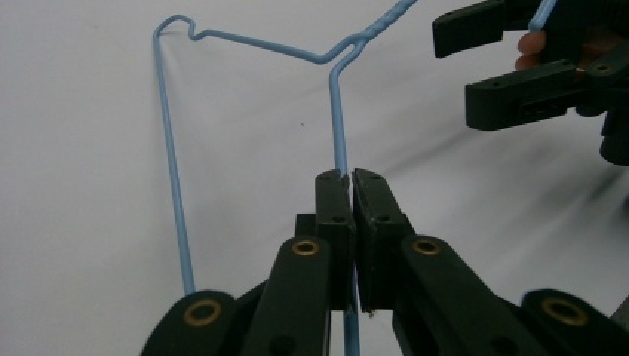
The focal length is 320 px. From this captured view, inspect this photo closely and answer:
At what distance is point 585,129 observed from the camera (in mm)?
292

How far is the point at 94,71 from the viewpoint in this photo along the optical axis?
252 millimetres

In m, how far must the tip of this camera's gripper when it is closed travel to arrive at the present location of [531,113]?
0.10

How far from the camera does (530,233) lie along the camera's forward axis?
0.22m

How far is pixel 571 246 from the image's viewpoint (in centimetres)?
22.0

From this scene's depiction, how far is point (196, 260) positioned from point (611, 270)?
267 mm

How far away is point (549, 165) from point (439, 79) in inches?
4.74

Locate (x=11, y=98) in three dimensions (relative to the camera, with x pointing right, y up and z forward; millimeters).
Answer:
(-215, 57, 227)

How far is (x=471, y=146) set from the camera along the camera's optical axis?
10.32 inches

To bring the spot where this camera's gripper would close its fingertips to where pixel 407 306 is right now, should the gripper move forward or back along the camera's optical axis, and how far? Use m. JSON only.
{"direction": "back", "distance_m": 0.046}

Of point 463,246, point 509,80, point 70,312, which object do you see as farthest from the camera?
point 463,246

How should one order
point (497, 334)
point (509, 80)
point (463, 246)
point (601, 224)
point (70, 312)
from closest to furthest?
1. point (497, 334)
2. point (509, 80)
3. point (70, 312)
4. point (463, 246)
5. point (601, 224)

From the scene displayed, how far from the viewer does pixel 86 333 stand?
0.507 ft

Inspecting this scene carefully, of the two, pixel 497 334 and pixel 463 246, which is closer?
pixel 497 334

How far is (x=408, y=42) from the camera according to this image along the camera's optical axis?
337 millimetres

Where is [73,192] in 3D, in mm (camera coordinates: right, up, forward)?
(-146, -8, 194)

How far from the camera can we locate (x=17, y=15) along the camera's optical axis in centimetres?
27.7

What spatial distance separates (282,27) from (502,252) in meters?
0.28

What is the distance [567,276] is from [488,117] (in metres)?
0.14

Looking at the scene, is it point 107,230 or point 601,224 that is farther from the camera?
point 601,224

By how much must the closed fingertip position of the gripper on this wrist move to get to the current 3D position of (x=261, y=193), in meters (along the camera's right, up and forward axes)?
(-0.044, -0.003, 0.098)

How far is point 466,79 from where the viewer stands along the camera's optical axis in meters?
0.31

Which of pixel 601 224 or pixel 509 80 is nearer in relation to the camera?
pixel 509 80

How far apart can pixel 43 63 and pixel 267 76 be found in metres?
0.17

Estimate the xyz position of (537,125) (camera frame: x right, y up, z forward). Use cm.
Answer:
(20.1, 4.8, 28.8)

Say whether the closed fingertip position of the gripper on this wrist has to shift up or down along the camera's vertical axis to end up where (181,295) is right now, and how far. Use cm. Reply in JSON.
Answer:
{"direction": "down", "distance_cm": 5.5}

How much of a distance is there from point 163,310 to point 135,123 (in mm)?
135
